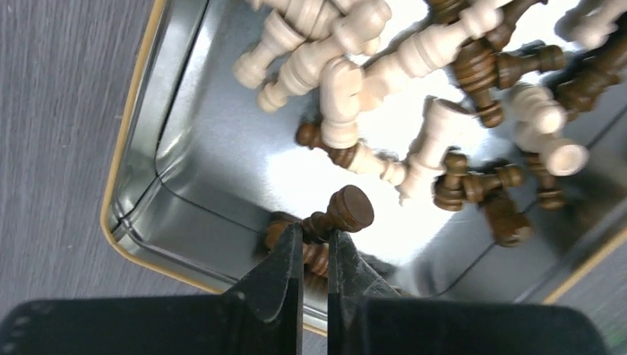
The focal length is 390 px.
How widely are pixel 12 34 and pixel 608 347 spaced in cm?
23.1

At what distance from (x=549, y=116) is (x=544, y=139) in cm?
1.3

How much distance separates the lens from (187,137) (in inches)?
7.57

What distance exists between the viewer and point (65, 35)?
17.6 centimetres

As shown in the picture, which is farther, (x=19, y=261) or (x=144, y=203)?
(x=19, y=261)

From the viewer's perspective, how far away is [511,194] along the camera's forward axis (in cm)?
18.7

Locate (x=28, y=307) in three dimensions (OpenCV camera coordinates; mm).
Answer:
(-25, 11, 34)

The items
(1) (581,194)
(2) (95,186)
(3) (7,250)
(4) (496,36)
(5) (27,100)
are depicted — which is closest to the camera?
(4) (496,36)

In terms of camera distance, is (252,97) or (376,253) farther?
(376,253)

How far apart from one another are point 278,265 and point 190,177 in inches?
4.61

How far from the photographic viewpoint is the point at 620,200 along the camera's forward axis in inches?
6.00

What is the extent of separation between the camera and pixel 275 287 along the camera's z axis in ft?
0.282

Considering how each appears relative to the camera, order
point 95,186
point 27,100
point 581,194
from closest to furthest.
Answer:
point 581,194 < point 27,100 < point 95,186

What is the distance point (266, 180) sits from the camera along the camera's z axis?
0.661 feet

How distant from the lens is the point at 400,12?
15.7cm

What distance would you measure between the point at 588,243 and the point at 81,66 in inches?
9.34

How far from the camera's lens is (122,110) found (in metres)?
0.193

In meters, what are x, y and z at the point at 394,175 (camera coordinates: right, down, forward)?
(0.038, -0.001, 0.182)

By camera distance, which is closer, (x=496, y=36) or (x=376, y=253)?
(x=496, y=36)

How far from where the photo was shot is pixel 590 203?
6.51 inches

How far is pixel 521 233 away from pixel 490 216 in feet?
0.054

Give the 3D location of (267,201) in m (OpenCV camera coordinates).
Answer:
(-0.025, 0.013, 0.207)

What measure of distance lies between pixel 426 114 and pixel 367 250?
8.4cm
